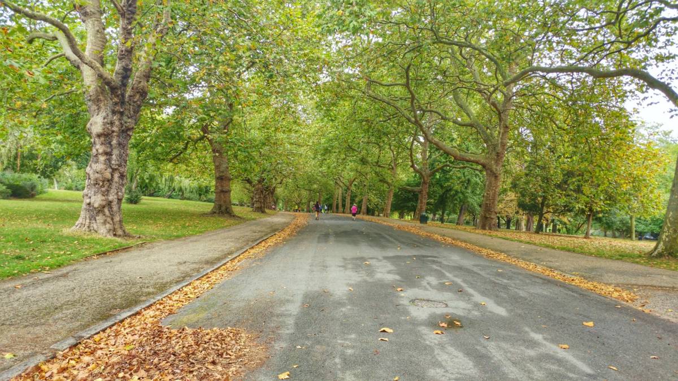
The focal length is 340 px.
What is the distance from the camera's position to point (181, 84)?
13.8m

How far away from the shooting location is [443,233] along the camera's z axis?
1878 cm

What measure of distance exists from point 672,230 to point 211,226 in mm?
19090

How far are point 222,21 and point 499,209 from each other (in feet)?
133

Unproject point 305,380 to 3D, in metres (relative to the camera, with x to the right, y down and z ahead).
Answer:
(-0.32, 1.84, 3.30)

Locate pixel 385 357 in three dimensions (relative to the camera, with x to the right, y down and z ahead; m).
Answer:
(0.52, 1.86, 3.80)

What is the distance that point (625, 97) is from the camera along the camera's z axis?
1364cm

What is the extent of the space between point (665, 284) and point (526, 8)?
884 centimetres

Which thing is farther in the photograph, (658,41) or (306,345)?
(658,41)

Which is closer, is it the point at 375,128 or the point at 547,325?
the point at 547,325

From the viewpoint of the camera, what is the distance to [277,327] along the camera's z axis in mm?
4703

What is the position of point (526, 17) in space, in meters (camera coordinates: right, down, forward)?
(6.06, -5.59, 11.03)

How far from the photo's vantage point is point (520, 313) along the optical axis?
542 cm

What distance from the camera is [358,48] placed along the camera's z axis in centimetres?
1431

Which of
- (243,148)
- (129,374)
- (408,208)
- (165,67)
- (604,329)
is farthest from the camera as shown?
(408,208)

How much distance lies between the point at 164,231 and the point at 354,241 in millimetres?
8315

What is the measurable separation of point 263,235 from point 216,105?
6.30 metres

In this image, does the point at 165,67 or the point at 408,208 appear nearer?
the point at 165,67

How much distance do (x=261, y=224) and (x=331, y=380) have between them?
63.8ft

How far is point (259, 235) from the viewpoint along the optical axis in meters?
15.8

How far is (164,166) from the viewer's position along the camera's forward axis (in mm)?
27109

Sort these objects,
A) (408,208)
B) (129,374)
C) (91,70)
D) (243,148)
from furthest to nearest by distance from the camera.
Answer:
(408,208), (243,148), (91,70), (129,374)

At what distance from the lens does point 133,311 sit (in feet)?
17.5
